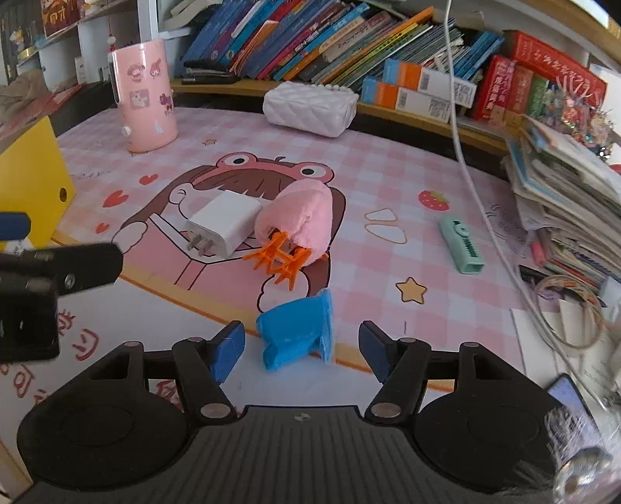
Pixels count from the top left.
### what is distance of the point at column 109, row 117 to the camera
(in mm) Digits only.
495

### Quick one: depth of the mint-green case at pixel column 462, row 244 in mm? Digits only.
224

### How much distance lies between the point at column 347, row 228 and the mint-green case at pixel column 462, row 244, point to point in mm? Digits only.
104

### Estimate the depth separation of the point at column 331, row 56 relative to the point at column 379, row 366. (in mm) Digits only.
326

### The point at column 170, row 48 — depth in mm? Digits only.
456

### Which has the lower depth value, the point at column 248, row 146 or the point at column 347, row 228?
point at column 347, row 228

